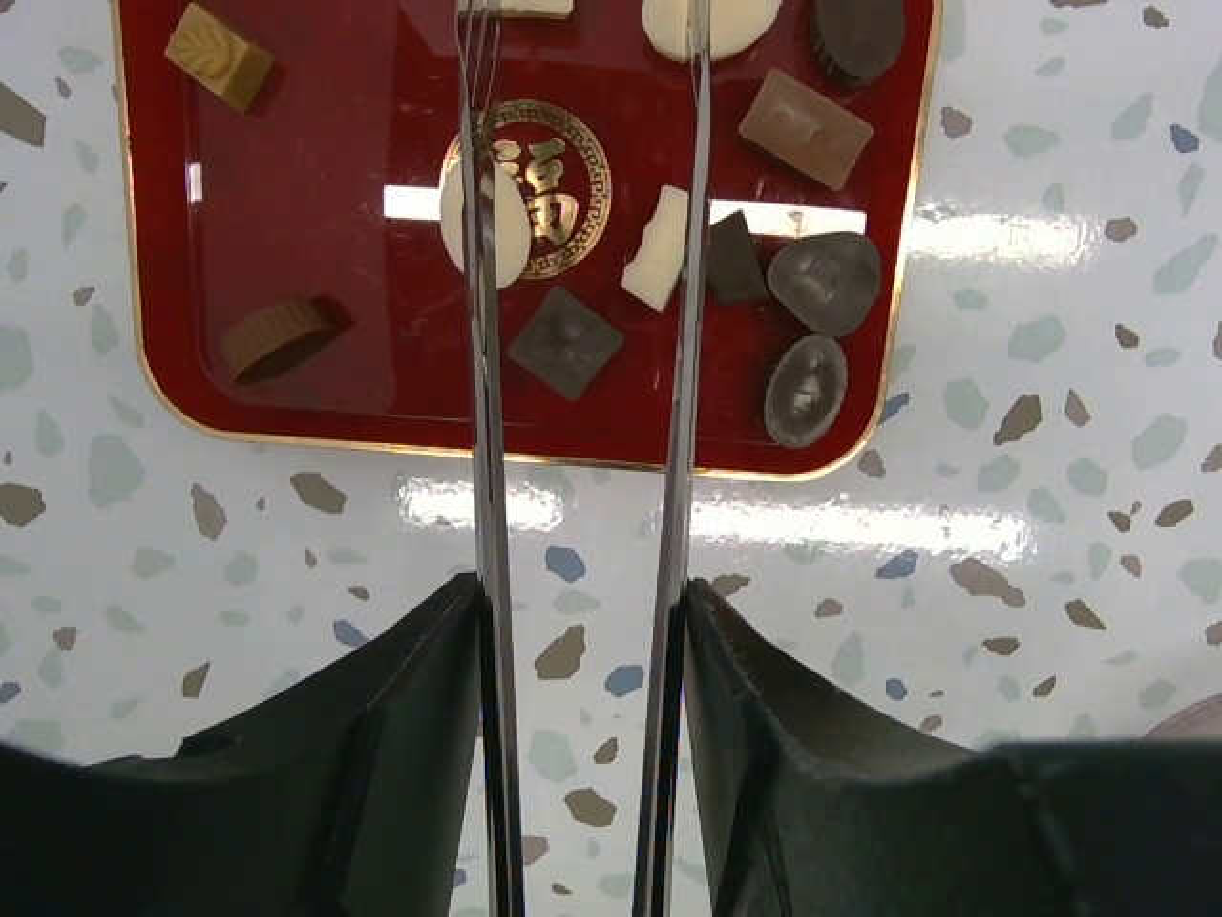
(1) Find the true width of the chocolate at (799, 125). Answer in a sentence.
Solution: I'd estimate 2.1 centimeters.
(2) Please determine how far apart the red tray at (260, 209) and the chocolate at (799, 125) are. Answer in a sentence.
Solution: I get 17.4 centimeters.
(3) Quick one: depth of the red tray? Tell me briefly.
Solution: 24.4 centimeters or so.
